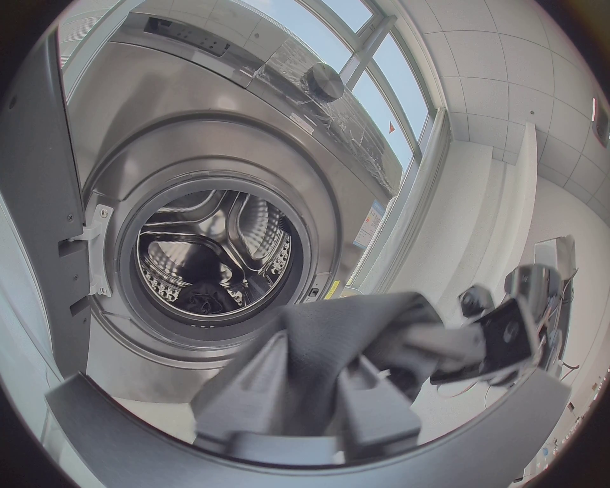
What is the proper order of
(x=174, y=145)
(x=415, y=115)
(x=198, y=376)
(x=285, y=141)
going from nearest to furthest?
(x=174, y=145) < (x=285, y=141) < (x=198, y=376) < (x=415, y=115)

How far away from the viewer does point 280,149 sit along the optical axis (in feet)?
0.664

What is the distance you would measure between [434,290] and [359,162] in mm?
2379

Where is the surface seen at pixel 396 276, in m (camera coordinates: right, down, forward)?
(1.324, 0.469, 2.170)

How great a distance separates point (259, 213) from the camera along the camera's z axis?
1.771ft

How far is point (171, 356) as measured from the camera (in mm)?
231

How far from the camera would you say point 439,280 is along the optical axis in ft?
5.865

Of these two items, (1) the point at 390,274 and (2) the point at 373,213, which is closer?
(2) the point at 373,213

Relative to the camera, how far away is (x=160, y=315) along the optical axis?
227mm

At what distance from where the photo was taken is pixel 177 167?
0.147 meters

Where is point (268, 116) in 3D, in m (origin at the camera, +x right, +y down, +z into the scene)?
(-0.043, -0.154, 0.167)

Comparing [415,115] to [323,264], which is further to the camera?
[415,115]

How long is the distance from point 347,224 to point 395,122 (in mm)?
1832

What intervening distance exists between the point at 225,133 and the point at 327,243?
0.816 feet

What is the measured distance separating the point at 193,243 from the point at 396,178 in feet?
1.901

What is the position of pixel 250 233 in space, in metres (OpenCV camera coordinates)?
(-0.183, -0.034, 0.544)

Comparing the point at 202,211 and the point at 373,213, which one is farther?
the point at 202,211

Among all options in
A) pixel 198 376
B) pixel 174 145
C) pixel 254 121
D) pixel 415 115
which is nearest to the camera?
pixel 174 145

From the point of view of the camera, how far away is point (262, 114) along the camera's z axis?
0.162 m

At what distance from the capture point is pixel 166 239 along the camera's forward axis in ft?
1.291

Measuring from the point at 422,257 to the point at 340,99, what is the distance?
2429 mm

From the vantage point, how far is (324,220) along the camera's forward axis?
0.967 feet

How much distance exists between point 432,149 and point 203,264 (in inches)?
98.69
